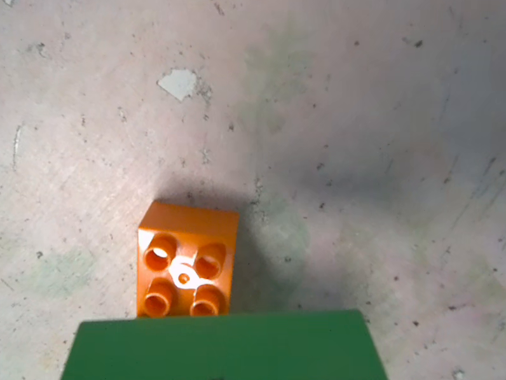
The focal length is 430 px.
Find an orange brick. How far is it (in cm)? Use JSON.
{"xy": [187, 238], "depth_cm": 13.7}
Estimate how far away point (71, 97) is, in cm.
15.0
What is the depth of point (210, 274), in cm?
13.7
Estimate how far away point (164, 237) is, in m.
0.137
